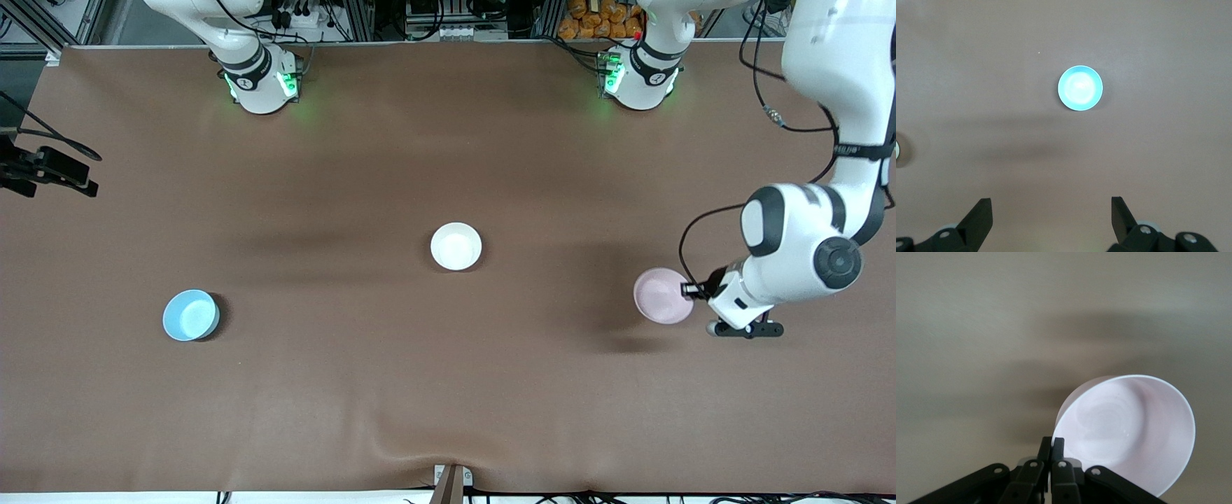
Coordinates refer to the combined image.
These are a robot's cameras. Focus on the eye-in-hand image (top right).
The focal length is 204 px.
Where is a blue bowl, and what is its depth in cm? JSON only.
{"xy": [1080, 88], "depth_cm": 57.7}
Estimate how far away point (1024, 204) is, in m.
0.653
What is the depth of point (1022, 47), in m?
0.569
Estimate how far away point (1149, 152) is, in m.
0.608
